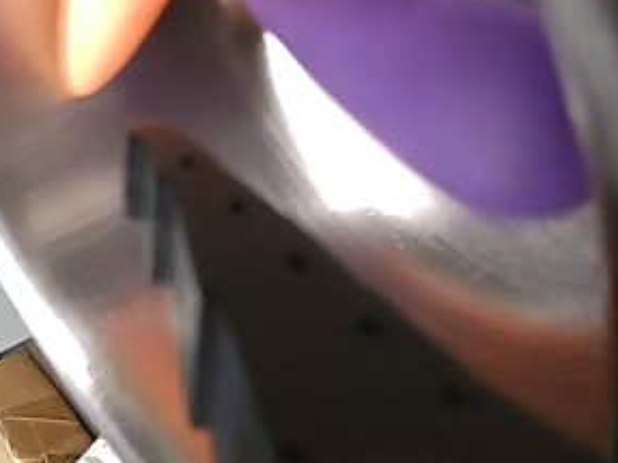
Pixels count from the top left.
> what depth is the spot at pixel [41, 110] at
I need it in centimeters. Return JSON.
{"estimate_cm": 23.6}
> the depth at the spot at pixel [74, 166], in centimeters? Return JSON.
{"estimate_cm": 23.8}
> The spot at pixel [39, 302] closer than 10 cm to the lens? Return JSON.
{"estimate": false}
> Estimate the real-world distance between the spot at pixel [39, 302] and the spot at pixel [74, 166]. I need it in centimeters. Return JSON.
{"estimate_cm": 3.7}
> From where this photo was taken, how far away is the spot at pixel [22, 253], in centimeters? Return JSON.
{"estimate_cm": 23.2}
